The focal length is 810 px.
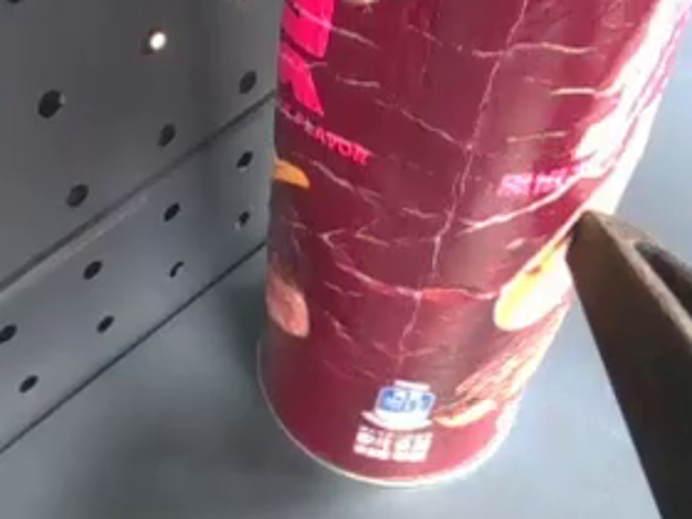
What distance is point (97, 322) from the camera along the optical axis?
0.635 feet

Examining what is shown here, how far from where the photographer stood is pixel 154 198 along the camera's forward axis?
0.603 feet

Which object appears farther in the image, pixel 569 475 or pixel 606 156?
pixel 569 475

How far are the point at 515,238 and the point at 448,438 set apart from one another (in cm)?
6.0

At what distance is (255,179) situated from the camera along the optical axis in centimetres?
21.6

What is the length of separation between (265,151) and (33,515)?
4.25 inches

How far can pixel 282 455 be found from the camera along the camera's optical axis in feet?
0.655

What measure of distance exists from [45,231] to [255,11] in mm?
66

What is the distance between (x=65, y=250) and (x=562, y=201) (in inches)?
3.90

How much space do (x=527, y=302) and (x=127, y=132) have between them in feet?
0.278

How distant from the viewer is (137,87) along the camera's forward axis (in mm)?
158

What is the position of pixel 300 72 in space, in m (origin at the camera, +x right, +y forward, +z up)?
(-0.008, 0.133, 0.030)

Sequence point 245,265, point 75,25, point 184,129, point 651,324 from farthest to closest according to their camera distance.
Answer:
point 245,265, point 184,129, point 75,25, point 651,324

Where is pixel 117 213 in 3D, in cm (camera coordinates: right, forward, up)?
(-5.1, 17.5, 1.0)

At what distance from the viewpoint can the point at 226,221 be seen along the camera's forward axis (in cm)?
21.5

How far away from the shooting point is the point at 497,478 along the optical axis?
0.670 ft

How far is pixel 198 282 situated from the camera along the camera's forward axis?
0.731ft

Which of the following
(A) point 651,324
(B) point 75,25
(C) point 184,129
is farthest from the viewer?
(C) point 184,129

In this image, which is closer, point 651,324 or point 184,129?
point 651,324

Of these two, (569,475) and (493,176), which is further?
(569,475)

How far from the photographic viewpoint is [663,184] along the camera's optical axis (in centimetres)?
27.8

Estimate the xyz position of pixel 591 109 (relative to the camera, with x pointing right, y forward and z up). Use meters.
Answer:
(0.034, 0.123, 0.021)

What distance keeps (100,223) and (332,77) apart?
7.1 centimetres
